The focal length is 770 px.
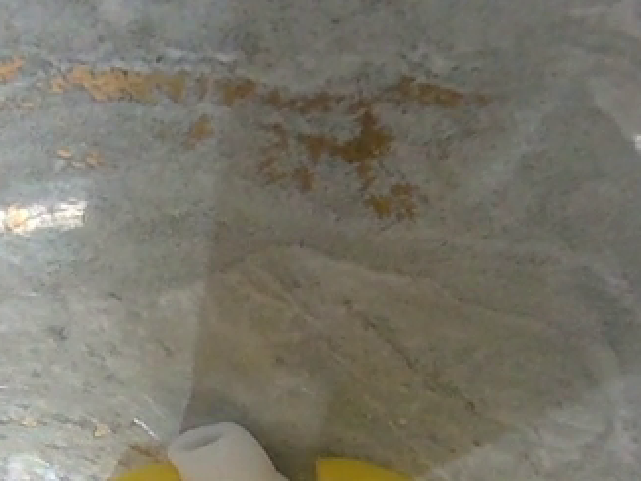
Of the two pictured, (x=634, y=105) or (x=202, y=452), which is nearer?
(x=634, y=105)

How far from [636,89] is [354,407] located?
44mm

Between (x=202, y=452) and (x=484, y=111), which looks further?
(x=202, y=452)

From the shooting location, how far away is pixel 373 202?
0.07 m

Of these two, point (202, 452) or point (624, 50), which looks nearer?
point (624, 50)

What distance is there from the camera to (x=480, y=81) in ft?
0.22

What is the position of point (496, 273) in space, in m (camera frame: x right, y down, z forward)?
(0.017, 0.003, 0.077)

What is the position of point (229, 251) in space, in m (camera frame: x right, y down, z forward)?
(-0.009, 0.001, 0.077)

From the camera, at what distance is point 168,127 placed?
0.229 ft

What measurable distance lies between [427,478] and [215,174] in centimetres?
4.6

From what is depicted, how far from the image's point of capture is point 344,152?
0.231 feet

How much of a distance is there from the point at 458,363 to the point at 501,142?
1.02 inches

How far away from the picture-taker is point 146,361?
0.282ft

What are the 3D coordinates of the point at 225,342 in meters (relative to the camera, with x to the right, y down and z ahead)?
(-0.010, 0.011, 0.084)

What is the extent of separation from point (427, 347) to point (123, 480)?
3.6 centimetres

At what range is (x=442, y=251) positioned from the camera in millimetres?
76

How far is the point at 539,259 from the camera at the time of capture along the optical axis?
2.97 inches

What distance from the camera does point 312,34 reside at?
0.211ft

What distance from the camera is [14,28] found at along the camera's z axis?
2.56 inches

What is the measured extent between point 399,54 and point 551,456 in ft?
0.17

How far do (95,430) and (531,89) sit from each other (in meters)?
0.06
